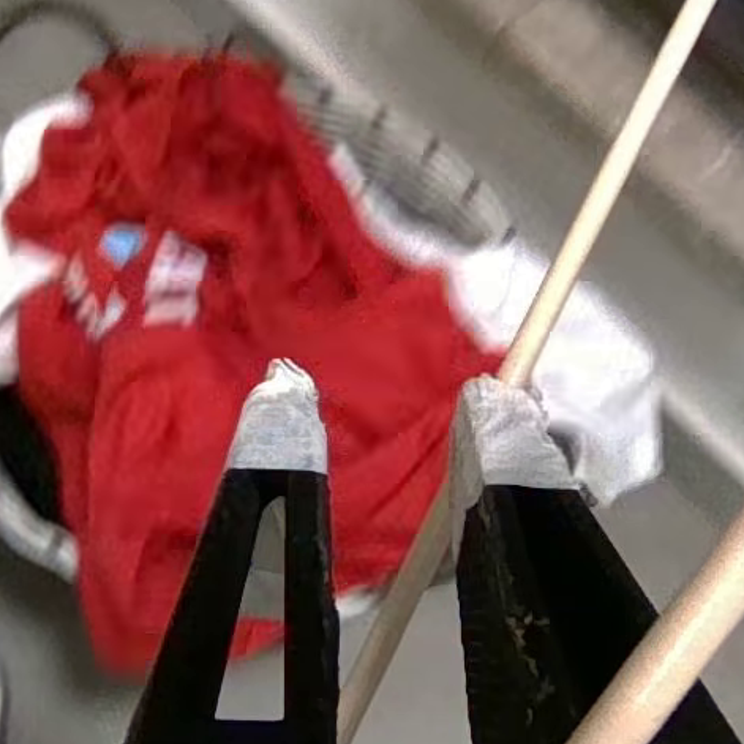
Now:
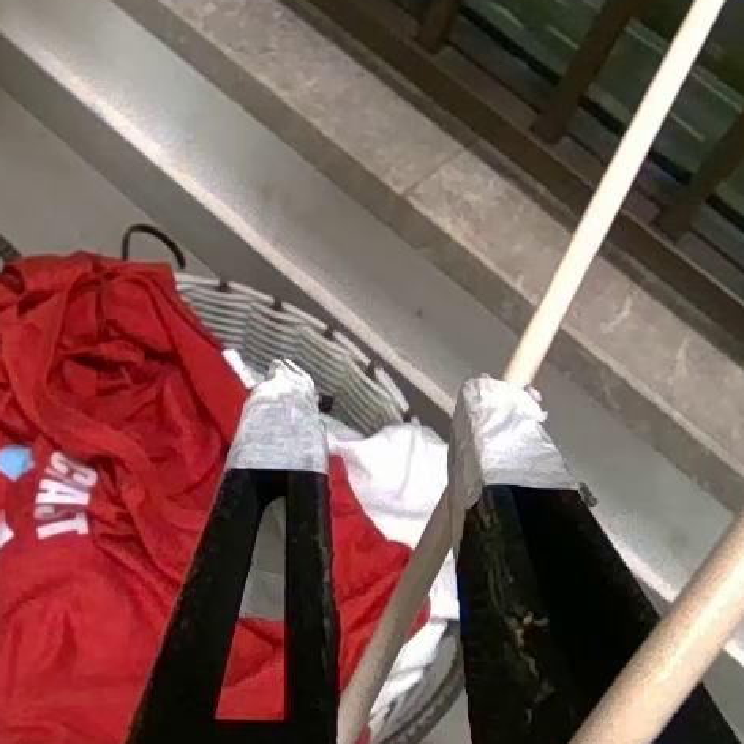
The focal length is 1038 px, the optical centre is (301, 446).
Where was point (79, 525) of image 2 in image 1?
[189, 307]
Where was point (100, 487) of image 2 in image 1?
[211, 270]
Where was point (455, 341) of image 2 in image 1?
[538, 190]
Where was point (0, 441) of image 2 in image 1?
[112, 218]
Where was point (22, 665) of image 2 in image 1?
[127, 444]
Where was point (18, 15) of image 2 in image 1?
out of view
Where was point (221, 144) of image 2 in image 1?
out of view
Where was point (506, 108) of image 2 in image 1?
out of view
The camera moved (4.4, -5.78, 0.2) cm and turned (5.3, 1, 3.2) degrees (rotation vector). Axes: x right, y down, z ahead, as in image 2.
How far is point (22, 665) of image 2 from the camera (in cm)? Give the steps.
Same point in image 1: (127, 444)
Lens distortion: small
With the camera's turn undone = (127, 444) rotated by (-5.3, -1, -3.2) degrees = (110, 551)
Shift in y = 551 - 665 = -114 px
Pixels from centre = 551 - 446 = 105 px
Depth = (focal length * move down - pixels from centre * move ahead) / shift = (1038 * (-5.78) - 105 * 0.2) / (-114) = (-5999.64 - 21) / (-114) = -6020.64 / (-114) = 52.8 cm
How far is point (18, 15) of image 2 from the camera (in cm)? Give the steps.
Same point in image 1: out of view, so can't triangulate
Depth: about 108.5 cm
